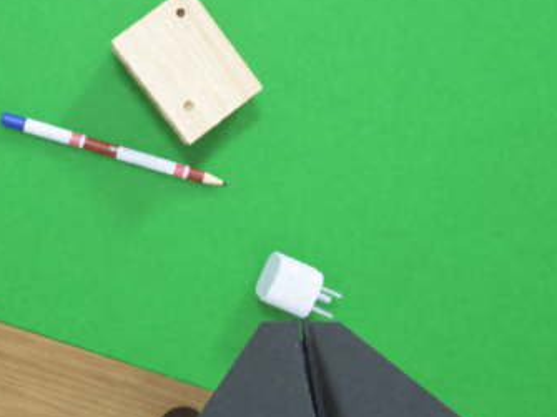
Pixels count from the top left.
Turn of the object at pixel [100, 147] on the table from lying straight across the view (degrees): 17
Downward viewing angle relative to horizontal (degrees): 75
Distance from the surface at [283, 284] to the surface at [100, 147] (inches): 5
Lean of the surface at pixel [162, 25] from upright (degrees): 90
